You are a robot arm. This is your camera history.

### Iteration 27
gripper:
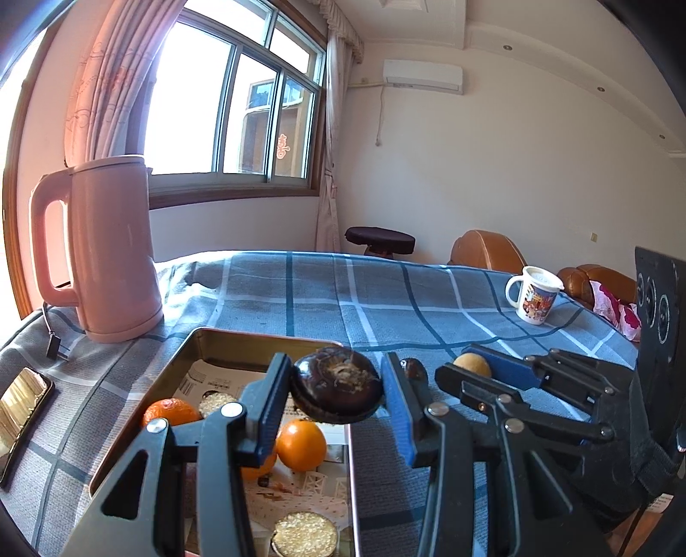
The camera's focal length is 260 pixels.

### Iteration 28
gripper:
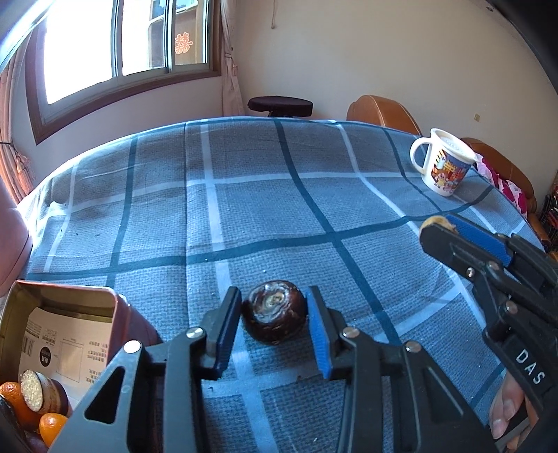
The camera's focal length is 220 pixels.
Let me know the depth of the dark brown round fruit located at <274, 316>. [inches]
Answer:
4.3 inches
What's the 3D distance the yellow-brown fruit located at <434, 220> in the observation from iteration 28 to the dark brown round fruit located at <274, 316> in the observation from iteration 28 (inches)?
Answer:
4.3 inches
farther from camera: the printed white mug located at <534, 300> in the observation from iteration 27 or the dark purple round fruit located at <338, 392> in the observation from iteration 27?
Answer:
The printed white mug
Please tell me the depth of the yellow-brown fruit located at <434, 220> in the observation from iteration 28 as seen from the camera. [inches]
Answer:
4.0 inches
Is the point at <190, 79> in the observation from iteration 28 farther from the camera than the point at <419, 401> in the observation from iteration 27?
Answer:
Yes
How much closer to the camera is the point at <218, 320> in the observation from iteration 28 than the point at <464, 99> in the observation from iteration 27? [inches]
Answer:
68.2 inches
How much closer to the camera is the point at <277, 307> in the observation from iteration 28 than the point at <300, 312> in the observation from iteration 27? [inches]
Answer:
10.5 inches
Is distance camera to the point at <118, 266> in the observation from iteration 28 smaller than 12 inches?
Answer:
Yes
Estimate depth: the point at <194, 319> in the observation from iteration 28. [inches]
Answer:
5.2 inches
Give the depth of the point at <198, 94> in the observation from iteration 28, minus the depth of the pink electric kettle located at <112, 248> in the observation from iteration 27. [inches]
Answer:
49.5 inches
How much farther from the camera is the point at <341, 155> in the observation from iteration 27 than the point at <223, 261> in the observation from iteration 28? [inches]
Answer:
89.6 inches
